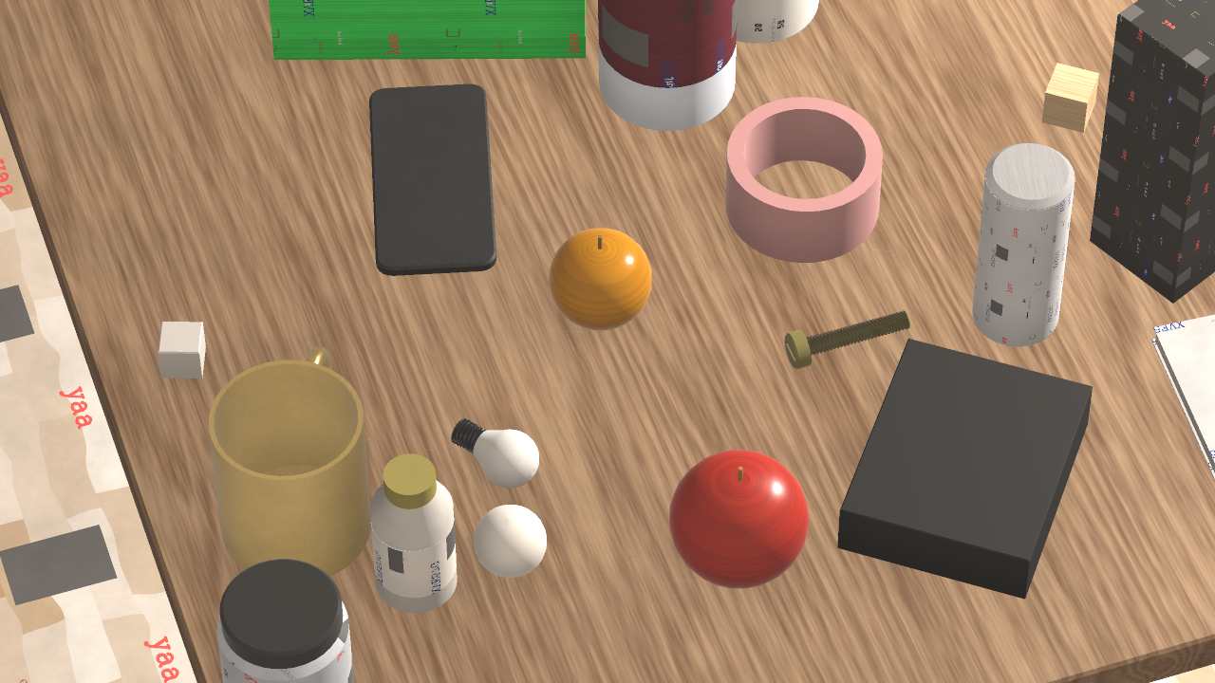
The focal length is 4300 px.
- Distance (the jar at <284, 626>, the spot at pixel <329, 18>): 56 cm
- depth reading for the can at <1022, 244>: 256 cm
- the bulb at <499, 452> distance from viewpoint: 254 cm
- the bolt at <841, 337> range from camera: 262 cm
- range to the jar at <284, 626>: 234 cm
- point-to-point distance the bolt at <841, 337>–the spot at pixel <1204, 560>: 26 cm
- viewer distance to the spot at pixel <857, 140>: 269 cm
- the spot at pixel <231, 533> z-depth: 251 cm
